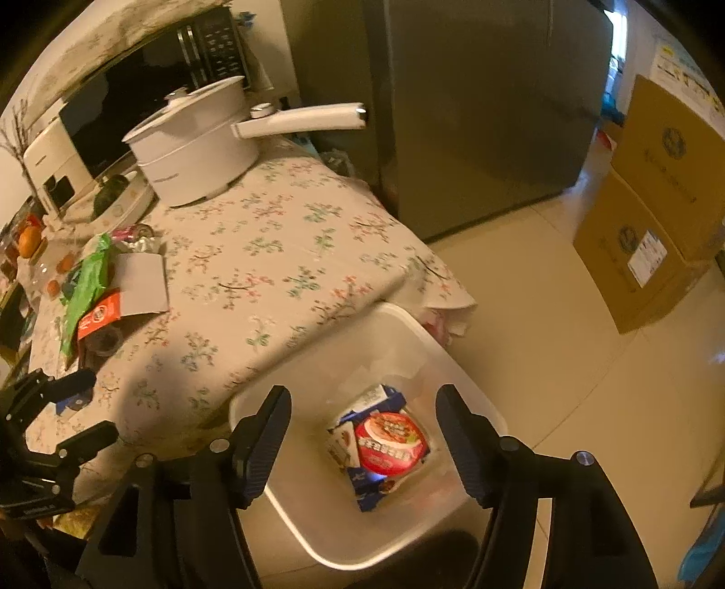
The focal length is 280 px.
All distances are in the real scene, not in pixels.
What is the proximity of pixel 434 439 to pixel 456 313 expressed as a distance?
0.217m

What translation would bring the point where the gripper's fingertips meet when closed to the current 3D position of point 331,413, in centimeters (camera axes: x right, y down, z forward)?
(-5.8, 12.5, 32.9)

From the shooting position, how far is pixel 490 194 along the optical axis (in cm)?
61.0

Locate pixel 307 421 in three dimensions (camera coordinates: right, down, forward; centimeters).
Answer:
(-9.0, 16.5, 42.3)

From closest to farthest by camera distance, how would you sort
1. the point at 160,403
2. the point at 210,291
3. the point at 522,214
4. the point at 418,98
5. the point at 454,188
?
1. the point at 160,403
2. the point at 210,291
3. the point at 418,98
4. the point at 454,188
5. the point at 522,214

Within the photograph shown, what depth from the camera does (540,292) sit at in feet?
1.957

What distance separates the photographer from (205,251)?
0.317 meters

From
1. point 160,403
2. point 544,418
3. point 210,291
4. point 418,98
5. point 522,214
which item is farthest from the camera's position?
point 522,214

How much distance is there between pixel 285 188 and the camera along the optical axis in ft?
1.213

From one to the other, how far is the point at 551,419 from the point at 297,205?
0.599 m

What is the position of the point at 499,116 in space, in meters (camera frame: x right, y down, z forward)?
(0.279, -0.419, 0.413)

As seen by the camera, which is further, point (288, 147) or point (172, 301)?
point (288, 147)

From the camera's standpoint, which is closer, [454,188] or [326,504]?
[326,504]

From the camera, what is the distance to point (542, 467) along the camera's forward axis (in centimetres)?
6.5

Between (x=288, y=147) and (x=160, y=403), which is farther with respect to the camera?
(x=288, y=147)

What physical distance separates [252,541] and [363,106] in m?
0.756

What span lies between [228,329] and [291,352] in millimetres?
68

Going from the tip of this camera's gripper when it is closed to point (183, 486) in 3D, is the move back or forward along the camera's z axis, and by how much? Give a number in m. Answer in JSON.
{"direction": "back", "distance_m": 0.070}

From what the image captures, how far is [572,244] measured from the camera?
66.9 cm

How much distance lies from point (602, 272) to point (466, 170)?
0.481 metres

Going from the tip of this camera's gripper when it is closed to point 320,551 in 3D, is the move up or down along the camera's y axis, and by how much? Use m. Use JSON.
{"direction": "down", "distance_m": 0.175}

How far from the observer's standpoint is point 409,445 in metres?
0.420

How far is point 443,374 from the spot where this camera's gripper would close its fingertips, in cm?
17.0

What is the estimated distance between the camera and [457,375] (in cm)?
25.9

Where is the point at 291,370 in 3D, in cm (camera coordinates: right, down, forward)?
(-7.7, 5.6, 28.9)

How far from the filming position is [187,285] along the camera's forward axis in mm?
289

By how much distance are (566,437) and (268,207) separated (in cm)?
68.0
